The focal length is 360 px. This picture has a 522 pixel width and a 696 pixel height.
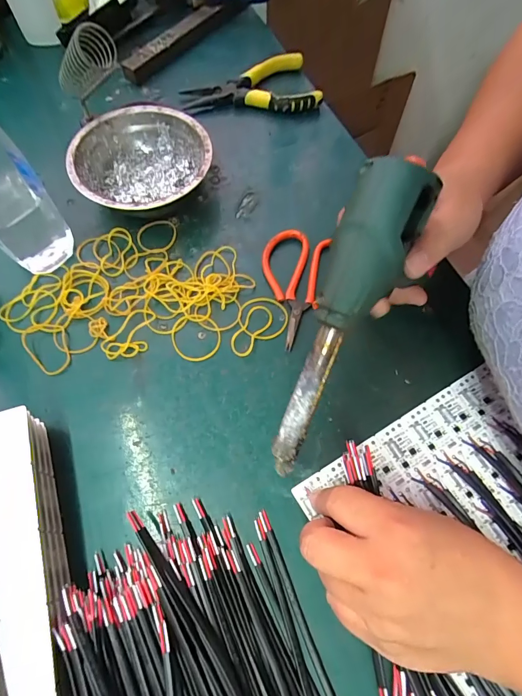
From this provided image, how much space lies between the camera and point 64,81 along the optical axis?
33.3cm

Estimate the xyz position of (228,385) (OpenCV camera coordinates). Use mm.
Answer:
(-27, 31, 284)

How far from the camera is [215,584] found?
0.215 m

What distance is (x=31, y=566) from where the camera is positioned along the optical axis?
19.1 cm

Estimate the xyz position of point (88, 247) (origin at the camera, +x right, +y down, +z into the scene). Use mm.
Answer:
(-164, -95, 344)

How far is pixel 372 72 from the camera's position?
0.730 m

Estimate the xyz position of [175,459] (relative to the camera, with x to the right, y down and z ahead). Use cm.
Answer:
(-6.5, 8.4, 25.9)

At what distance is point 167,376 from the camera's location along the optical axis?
287 mm

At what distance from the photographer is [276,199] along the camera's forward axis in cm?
36.9

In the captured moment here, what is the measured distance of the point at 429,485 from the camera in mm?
252

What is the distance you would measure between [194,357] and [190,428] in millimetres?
60

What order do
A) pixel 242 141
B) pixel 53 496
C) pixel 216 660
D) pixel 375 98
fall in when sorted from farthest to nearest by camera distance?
1. pixel 375 98
2. pixel 242 141
3. pixel 53 496
4. pixel 216 660

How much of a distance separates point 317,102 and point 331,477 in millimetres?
389

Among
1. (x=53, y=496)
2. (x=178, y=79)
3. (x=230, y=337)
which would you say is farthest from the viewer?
(x=178, y=79)

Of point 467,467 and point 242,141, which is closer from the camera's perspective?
point 467,467

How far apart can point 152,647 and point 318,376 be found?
0.584 ft

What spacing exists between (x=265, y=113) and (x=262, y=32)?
14.0 cm

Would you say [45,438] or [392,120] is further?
[392,120]

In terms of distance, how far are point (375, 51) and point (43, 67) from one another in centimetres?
57.2

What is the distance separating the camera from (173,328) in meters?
0.305

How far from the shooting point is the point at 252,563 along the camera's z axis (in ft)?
0.747

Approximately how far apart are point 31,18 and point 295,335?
0.456 meters

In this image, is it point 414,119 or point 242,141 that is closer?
point 242,141
